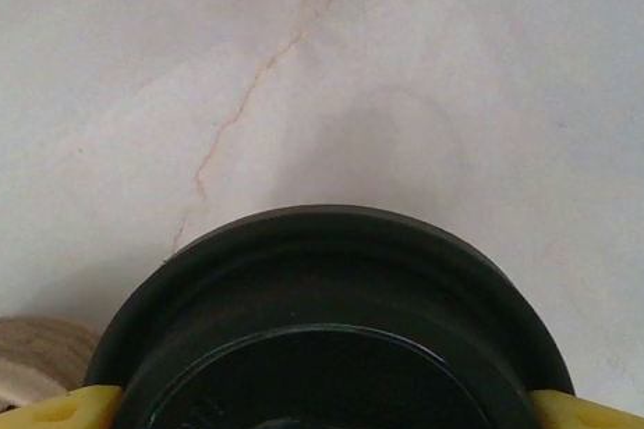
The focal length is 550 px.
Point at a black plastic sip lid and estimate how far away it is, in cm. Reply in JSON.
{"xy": [326, 367], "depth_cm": 8.0}
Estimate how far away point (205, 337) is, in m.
0.078
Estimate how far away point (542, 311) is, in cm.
20.3
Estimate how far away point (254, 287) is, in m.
0.082
